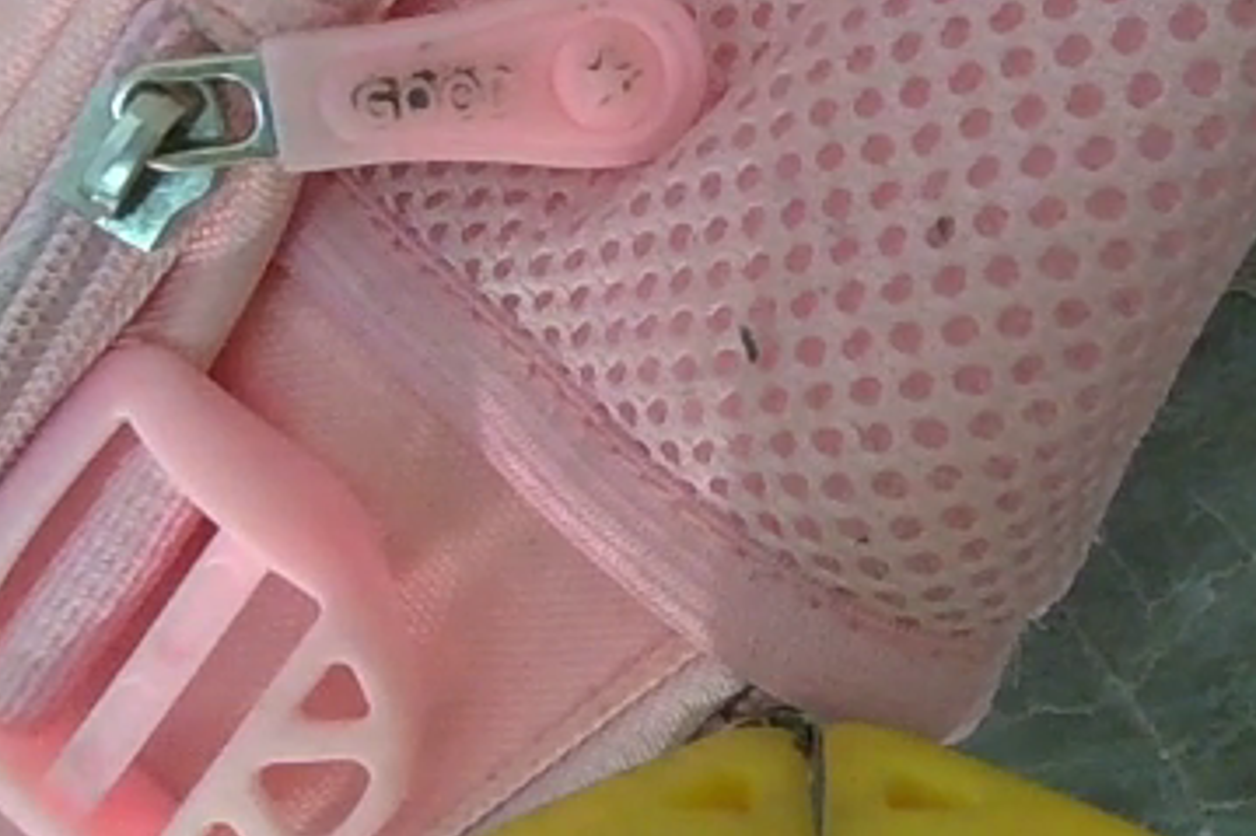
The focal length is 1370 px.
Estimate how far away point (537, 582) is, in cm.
10.1
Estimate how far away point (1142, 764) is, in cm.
13.2
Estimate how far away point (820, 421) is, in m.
0.09
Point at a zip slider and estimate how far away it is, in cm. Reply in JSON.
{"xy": [565, 75], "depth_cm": 9.2}
